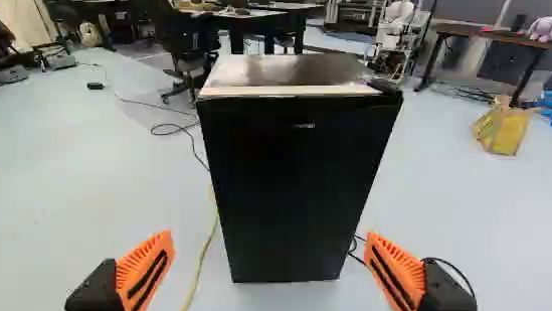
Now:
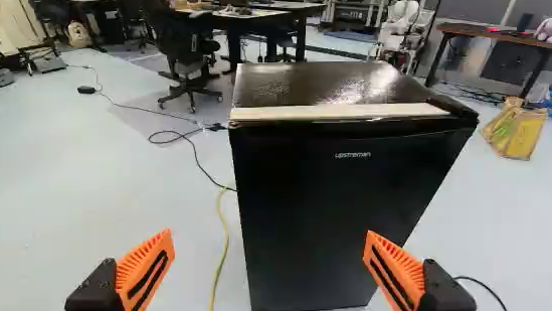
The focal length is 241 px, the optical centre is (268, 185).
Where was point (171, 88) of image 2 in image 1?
[174, 84]
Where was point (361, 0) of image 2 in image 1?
[364, 2]
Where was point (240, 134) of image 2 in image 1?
[204, 106]
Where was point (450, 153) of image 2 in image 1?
[385, 130]
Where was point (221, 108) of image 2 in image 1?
hidden
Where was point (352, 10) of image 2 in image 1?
[355, 11]
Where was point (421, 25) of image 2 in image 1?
[418, 26]
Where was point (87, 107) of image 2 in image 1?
[95, 101]
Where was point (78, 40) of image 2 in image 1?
[89, 39]
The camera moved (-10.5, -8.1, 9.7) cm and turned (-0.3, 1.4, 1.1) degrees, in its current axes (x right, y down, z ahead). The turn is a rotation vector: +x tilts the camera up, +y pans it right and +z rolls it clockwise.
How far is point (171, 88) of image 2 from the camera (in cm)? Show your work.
Match in image 1: (174, 84)
Lens distortion: small
Without the rotation = (174, 84) rotated by (0.3, -1.4, -1.1) degrees = (165, 83)
Disparity in x = 165 - 171 = -6 px, too small to triangulate
Depth ≈ 264.4 cm
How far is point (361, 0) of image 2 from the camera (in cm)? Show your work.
Match in image 1: (364, 2)
Lens distortion: small
Without the rotation = (364, 2) rotated by (0.3, -1.4, -1.1) degrees = (354, 0)
Disparity in x = 354 - 361 = -7 px, too small to triangulate
Depth ≈ 479.5 cm
